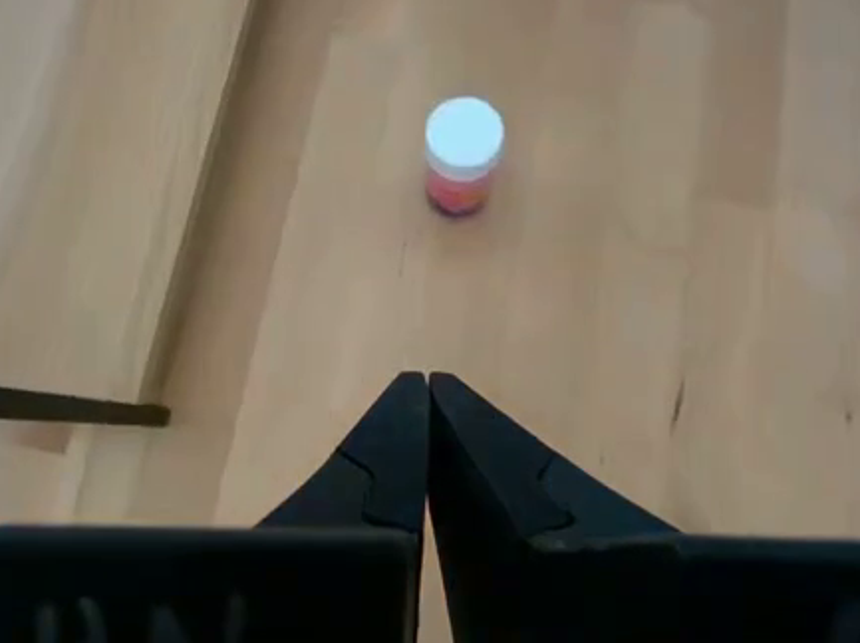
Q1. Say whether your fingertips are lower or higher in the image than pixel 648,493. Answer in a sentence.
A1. The fingertips are higher in the image.

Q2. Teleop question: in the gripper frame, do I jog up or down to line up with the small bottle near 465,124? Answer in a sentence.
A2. To aim directly at the small bottle near 465,124, the end effector must shift, in its own frame, up.

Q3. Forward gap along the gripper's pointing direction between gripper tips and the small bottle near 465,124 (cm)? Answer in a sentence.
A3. Measured along the approach axis, the fingertips are short of the small bottle near 465,124 by 23.6 cm.

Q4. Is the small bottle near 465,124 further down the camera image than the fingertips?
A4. No.

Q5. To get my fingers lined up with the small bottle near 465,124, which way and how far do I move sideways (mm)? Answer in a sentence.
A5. The horizontal offset in the image from the tool tip to the small bottle near 465,124 is 39 mm right.

